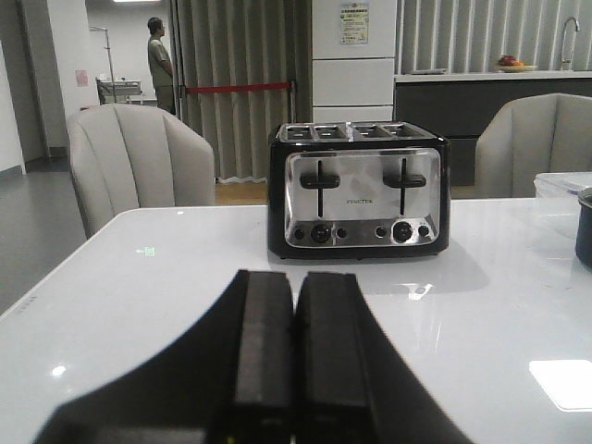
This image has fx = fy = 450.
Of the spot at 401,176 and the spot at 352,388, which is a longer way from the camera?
the spot at 401,176
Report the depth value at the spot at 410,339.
about 46.3 cm
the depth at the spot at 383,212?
about 63.2 cm
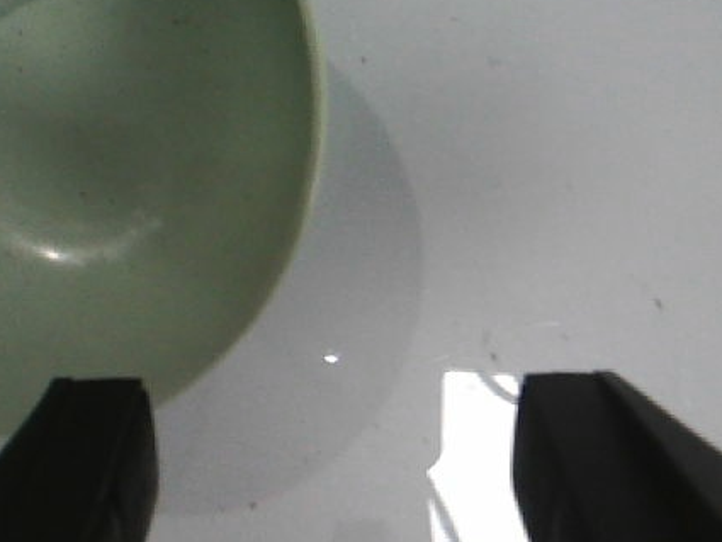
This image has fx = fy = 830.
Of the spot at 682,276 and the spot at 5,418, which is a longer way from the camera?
the spot at 682,276
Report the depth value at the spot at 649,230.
about 22.0 cm
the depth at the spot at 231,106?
about 20.7 cm
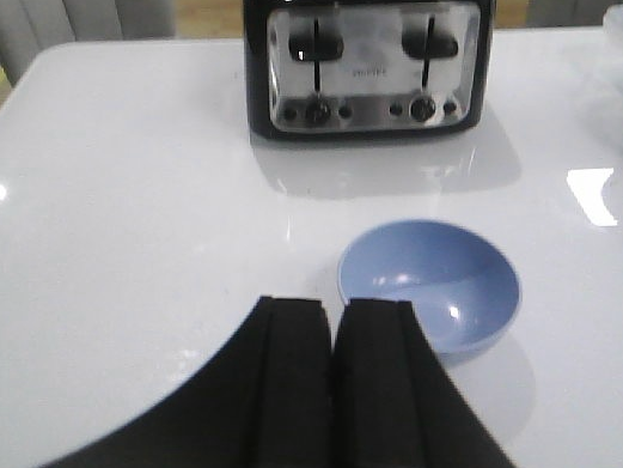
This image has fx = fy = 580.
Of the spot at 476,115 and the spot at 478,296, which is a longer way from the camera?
the spot at 476,115
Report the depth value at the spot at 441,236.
about 47.8 cm
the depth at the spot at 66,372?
about 44.5 cm
